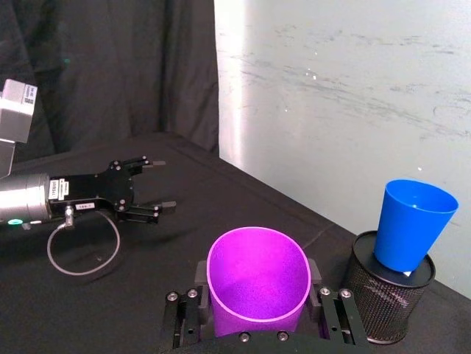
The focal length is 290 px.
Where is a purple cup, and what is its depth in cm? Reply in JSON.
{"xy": [257, 271], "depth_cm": 17.7}
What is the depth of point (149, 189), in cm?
59.4
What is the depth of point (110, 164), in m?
0.405
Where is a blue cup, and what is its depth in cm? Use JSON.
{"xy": [417, 210], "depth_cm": 25.7}
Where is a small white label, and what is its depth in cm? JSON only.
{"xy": [87, 206], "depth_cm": 36.2}
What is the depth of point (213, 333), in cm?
30.9
